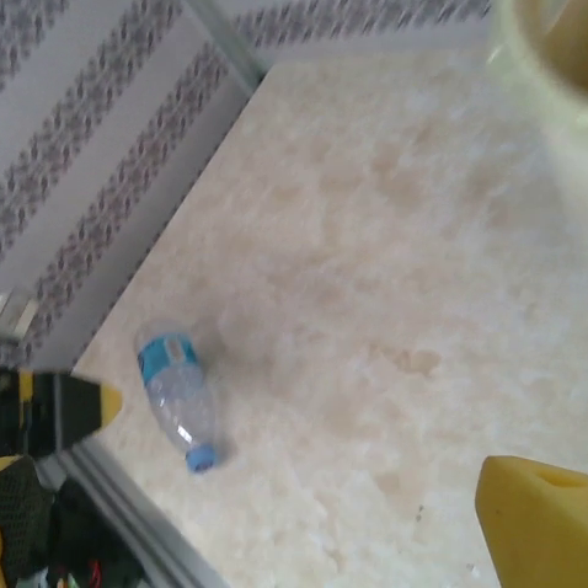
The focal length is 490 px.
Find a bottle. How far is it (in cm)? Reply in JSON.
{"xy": [178, 394], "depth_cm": 55.2}
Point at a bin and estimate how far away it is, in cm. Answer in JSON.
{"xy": [572, 107], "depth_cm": 15.9}
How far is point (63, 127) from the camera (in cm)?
74.1
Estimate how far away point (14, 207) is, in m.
0.725
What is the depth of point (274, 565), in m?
0.448
